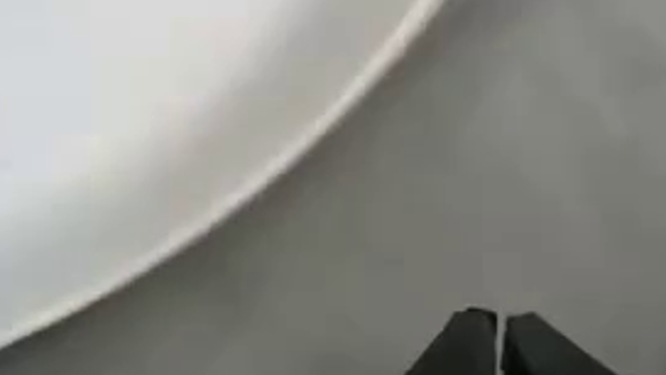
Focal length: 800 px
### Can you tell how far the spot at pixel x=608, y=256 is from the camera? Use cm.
13.5 cm

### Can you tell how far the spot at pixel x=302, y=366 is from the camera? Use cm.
13.1 cm

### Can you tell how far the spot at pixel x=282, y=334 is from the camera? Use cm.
13.2 cm

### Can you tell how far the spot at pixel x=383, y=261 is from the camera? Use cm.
13.4 cm

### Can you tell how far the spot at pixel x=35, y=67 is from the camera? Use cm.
13.1 cm

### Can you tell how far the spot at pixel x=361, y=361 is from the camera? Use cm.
13.1 cm

